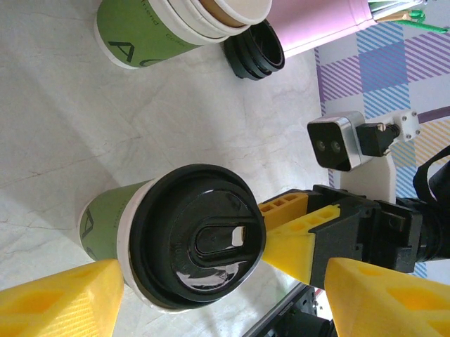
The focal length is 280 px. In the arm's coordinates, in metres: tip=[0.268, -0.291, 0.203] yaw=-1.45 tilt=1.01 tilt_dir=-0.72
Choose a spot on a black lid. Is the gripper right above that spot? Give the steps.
Black lid: at (195, 221)
Where the gripper would land: (41, 239)
Error right in the picture: about 0.029 m
Error up in the picture: about 0.016 m
Picture right, in the arm's axes = (cos(yaw), sin(yaw)) = (cos(-1.45), sin(-1.45)) = (0.121, -0.993)
Picture up, in the arm's axes = (-sin(yaw), cos(yaw)) = (0.993, 0.121)
Move = error right * picture right + error up * picture up = 0.029 * (0.121, -0.993) + 0.016 * (0.993, 0.121) = (0.019, -0.027) m
New position = tip + move = (0.268, -0.291) + (0.019, -0.027) = (0.287, -0.318) m
Length of the move = sqrt(0.019^2 + (-0.027)^2) = 0.033 m
Lined up (within 0.02 m)? 0.033 >= 0.02, so no
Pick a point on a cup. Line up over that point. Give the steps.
Cup: at (139, 33)
Where the gripper would land: (41, 239)
Error right in the picture: about 0.033 m
Error up in the picture: about 0.156 m
Picture right, in the arm's axes = (cos(yaw), sin(yaw)) = (cos(-1.45), sin(-1.45)) = (0.121, -0.993)
Picture up, in the arm's axes = (-sin(yaw), cos(yaw)) = (0.993, 0.121)
Move = error right * picture right + error up * picture up = 0.033 * (0.121, -0.993) + 0.156 * (0.993, 0.121) = (0.159, -0.014) m
New position = tip + move = (0.268, -0.291) + (0.159, -0.014) = (0.427, -0.305) m
Length of the move = sqrt(0.159^2 + (-0.014)^2) = 0.160 m
Lined up to begin with (within 0.02 m)? 0.160 >= 0.02, so no
